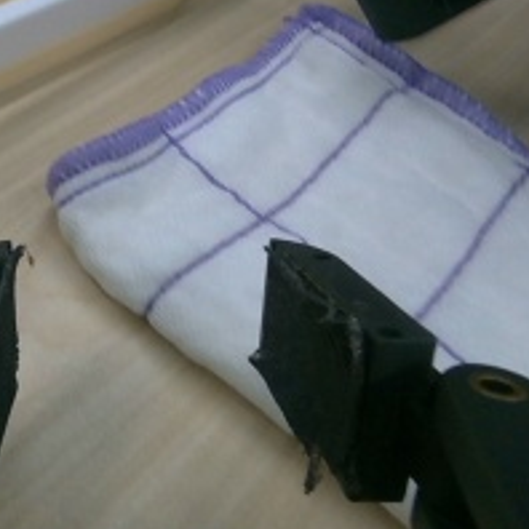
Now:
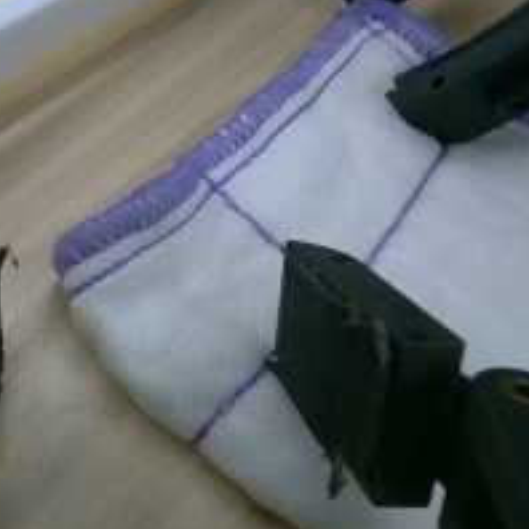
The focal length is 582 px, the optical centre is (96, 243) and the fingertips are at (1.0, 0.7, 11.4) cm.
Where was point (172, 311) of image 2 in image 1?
[134, 225]
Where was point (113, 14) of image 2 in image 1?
[105, 17]
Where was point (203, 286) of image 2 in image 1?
[159, 209]
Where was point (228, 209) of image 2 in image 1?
[182, 157]
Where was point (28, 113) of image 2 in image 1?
[33, 90]
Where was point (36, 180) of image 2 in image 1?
[37, 137]
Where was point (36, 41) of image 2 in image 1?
[42, 33]
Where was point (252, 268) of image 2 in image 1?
[197, 199]
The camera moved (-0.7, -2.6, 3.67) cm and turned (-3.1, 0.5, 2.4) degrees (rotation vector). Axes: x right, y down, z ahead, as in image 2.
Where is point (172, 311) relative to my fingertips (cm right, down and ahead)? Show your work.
Same point in image 1: (134, 225)
Lens distortion: small
Corrected for the turn = (134, 225) rotated by (3.1, -0.5, -2.4) degrees = (128, 192)
Shift in y = 192 − 311 = -119 px
Pixels from centre = 192 − 243 = -51 px
Depth = (focal length × move down − pixels from centre × move ahead) ÷ shift = (582 × (-2.6) − (-51) × 3.67) ÷ (-119) = (-1513.2 − (-187.17)) ÷ (-119) = -1326.03 ÷ (-119) = 11.1 cm
Right of the camera = (x − centre x) × depth ÷ focal length = (172 − 96) × 11.1 ÷ 582 = 1.4 cm
Down from the camera = (y − centre y) × depth ÷ focal length = (311 − 243) × 11.1 ÷ 582 = 1.3 cm
Offset = (right, down, depth) − fingertips = (1.4, 1.3, 11.1) − (1.0, 0.7, 11.4) = (0.4, 0.6, -0.3) cm
Between the fingers? yes
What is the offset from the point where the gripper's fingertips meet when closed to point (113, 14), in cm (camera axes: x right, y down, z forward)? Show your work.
Same point in image 1: (105, 17)
Lens distortion: small
Corrected for the turn = (105, 17) rotated by (3.1, -0.5, -2.4) degrees = (90, -20)
Shift in y = -20 − 14 = -34 px
Pixels from centre = -20 − 243 = -263 px
Depth = (focal length × move down − pixels from centre × move ahead) ÷ shift = (582 × (-2.6) − (-263) × 3.67) ÷ (-34) = (-1513.2 − (-965.21)) ÷ (-34) = -547.99 ÷ (-34) = 16.1 cm
Right of the camera = (x − centre x) × depth ÷ focal length = (113 − 96) × 16.1 ÷ 582 = 0.5 cm
Down from the camera = (y − centre y) × depth ÷ focal length = (14 − 243) × 16.1 ÷ 582 = -6.3 cm
Offset = (right, down, depth) − fingertips = (0.5, -6.3, 16.1) − (1.0, 0.7, 11.4) = (-0.5, -7.0, 4.7) cm
Between the fingers? no
